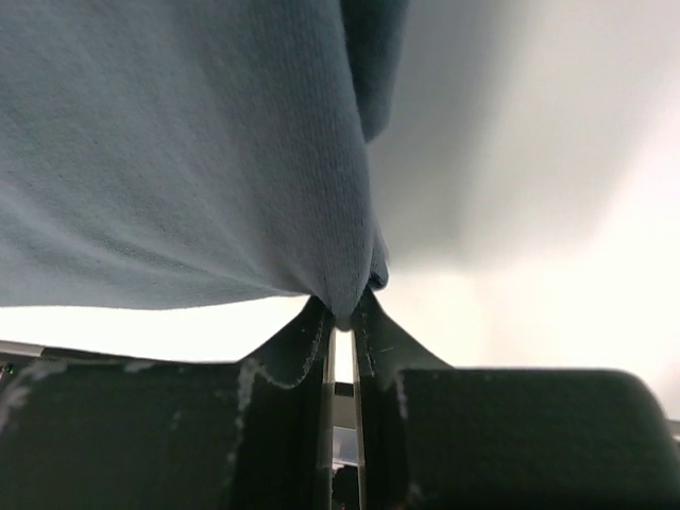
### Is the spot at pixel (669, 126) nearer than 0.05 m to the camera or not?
Nope.

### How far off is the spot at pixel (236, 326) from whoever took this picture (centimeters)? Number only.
23.3

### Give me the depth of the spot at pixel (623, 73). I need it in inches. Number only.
3.3

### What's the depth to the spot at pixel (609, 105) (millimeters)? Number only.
89

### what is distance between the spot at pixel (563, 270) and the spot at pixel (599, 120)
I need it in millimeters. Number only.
61

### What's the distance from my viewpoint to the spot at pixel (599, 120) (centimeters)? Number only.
9.2

